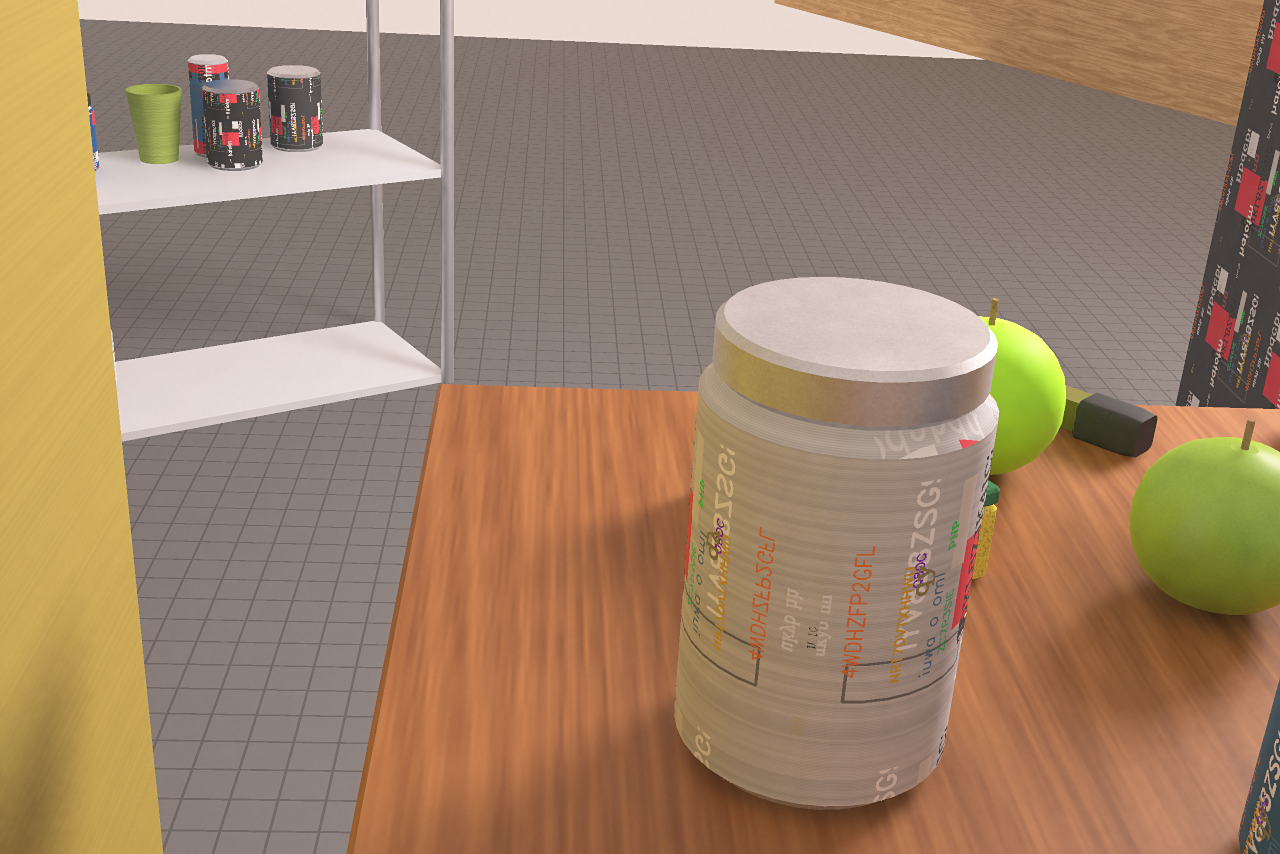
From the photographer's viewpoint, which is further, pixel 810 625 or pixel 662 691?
pixel 662 691

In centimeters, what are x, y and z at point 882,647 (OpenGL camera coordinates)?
(6.0, -5.4, -36.8)

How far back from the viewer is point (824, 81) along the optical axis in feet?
14.559

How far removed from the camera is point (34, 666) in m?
0.550

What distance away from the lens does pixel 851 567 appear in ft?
1.171

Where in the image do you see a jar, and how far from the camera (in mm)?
[832, 537], 354 mm

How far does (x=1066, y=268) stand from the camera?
2.902 meters

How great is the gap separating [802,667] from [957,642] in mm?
46

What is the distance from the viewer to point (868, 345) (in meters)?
0.356

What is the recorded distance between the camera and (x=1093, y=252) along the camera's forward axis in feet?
9.869

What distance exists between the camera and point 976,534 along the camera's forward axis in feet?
1.237

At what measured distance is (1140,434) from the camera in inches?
23.66

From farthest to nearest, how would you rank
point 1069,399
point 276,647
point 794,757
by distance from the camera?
point 276,647 → point 1069,399 → point 794,757

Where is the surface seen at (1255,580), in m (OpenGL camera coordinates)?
(0.193, -0.048, -0.469)

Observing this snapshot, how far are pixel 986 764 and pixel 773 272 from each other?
240.5cm

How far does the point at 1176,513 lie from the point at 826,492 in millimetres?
180

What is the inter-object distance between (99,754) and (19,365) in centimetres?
19.5

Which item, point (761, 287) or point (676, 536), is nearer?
point (761, 287)
